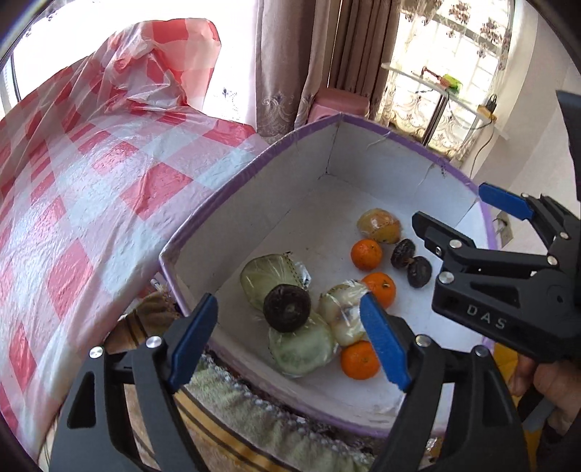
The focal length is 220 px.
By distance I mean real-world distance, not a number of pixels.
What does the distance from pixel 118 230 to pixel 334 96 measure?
3.674ft

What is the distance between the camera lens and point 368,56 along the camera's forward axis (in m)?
0.922

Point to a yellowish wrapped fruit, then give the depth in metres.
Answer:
(345, 312), 0.200 metres

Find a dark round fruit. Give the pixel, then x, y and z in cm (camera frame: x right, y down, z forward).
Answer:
(287,308), at (-0.2, 5.6, 17.6)

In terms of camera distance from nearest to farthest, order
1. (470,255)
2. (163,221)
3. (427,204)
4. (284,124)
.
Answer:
(470,255) < (163,221) < (427,204) < (284,124)

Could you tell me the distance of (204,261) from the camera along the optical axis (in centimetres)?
18.2

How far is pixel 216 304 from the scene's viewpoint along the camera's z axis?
105mm

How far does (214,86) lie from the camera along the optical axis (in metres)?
0.797

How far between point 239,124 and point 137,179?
12.7cm

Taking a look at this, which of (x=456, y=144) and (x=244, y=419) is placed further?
(x=456, y=144)

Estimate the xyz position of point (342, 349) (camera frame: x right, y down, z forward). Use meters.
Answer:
(0.053, 0.110, 0.200)

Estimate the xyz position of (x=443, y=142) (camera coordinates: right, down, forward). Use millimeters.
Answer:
(1165, -728, 1275)

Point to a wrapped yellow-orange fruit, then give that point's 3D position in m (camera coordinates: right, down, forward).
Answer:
(380, 225), at (0.111, -0.017, 0.259)

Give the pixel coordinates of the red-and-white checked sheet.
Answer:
[91, 182]

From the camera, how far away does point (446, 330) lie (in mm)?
218

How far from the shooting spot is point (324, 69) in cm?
104.5

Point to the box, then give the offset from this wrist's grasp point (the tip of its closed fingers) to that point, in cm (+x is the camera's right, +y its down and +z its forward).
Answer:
[254,171], offset (-3.1, -9.6, 6.3)

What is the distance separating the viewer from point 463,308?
2.80 inches

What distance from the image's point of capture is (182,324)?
0.080m

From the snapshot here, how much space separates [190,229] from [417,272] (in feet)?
0.826

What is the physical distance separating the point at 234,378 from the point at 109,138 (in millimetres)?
343

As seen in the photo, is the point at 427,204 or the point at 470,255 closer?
the point at 470,255
